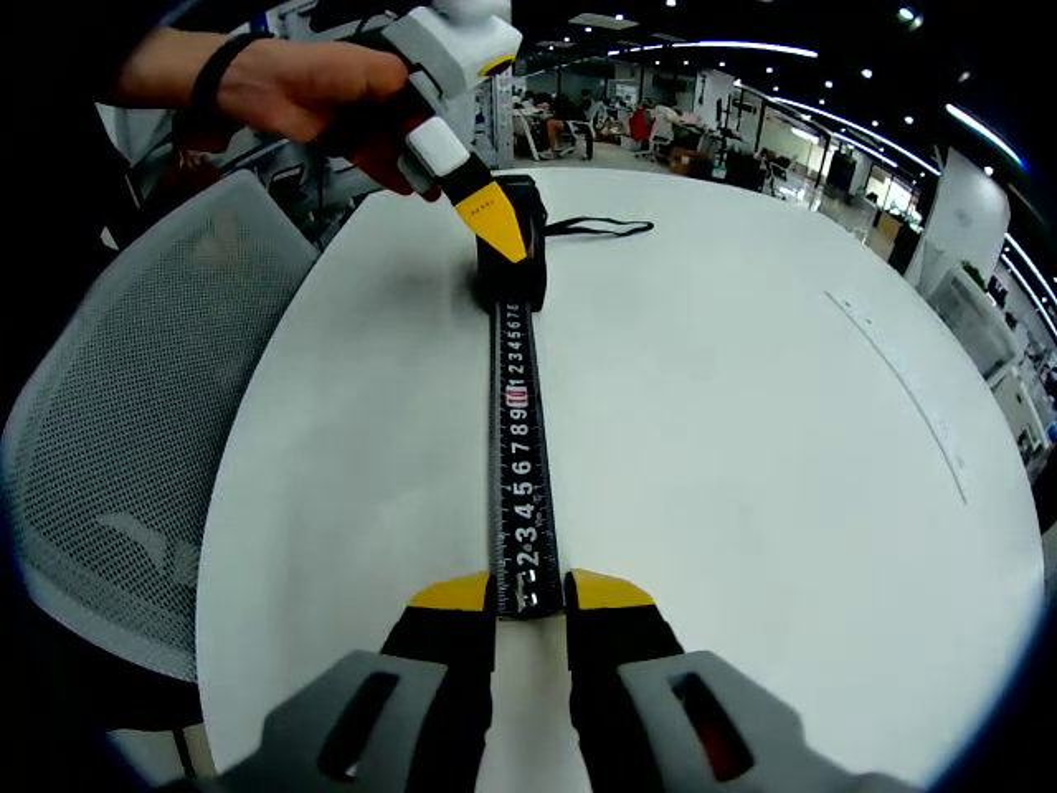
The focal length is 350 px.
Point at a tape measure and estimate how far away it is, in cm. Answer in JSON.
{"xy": [526, 569], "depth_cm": 11.4}
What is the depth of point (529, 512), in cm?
13.0
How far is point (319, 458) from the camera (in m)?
0.16
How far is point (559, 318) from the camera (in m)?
0.23
